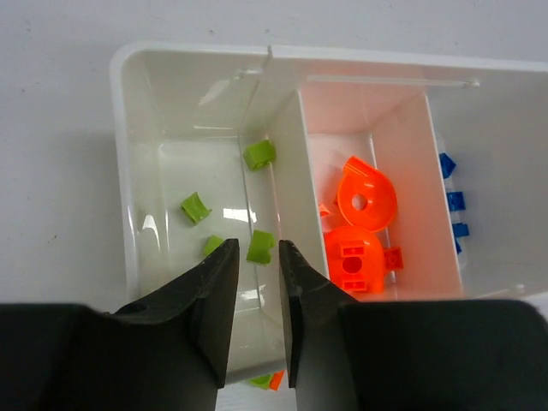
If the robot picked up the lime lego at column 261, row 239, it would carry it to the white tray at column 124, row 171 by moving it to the left in the frame.
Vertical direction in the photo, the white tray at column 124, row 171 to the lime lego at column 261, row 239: down.
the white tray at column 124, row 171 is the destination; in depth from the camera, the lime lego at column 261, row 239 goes closer
